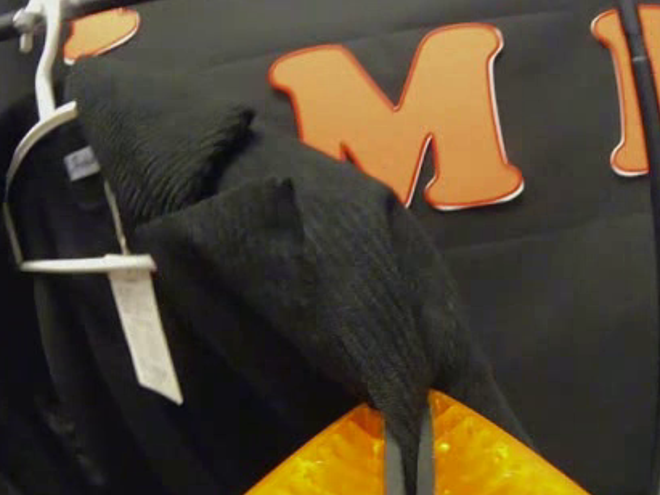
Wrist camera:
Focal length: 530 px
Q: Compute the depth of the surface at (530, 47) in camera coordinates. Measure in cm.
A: 75 centimeters
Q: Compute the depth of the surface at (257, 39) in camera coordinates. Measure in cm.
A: 84 centimeters
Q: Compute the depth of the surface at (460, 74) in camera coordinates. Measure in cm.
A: 78 centimeters
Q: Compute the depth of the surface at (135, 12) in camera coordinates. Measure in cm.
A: 87 centimeters
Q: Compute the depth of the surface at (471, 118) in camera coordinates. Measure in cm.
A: 79 centimeters
